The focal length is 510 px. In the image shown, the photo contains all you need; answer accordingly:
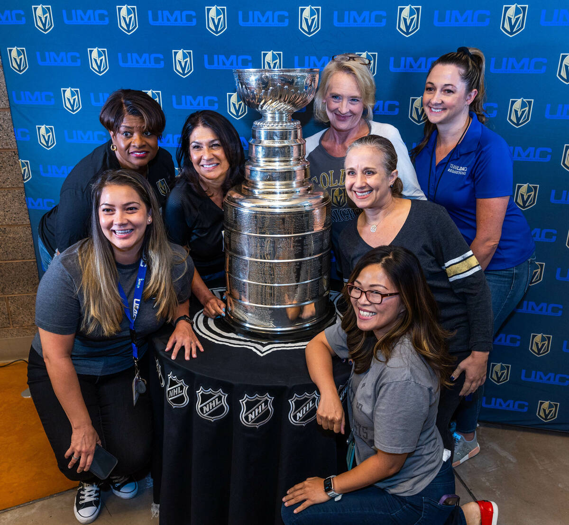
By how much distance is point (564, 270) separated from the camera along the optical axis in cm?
248

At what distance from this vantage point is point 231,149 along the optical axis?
1.97 metres

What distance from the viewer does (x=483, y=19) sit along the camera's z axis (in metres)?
2.20

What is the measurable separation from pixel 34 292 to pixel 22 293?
0.23 feet

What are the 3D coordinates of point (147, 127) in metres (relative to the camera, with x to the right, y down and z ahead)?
(-0.55, -0.54, 2.05)

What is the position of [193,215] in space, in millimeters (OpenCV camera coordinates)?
(-357, -186, 2014)

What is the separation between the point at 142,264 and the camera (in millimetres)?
1799

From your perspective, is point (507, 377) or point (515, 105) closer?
point (515, 105)

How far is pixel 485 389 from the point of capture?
9.06ft

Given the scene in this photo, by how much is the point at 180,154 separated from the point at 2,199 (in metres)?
1.42

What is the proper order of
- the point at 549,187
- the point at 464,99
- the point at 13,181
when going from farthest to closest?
the point at 13,181 → the point at 549,187 → the point at 464,99

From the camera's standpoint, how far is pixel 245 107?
2.57 m

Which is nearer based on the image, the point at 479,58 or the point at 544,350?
the point at 479,58

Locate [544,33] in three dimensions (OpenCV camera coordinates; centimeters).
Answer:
(110, -97, 218)

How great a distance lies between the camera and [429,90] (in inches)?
79.7

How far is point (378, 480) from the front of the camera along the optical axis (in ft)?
4.81

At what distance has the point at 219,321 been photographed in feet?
6.27

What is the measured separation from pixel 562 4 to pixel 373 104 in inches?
34.7

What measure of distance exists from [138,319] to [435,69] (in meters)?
1.47

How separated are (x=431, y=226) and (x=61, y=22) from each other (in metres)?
2.08

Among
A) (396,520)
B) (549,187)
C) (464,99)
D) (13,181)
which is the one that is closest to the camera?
(396,520)

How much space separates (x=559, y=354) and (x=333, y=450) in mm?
1585

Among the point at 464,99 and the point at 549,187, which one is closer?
the point at 464,99
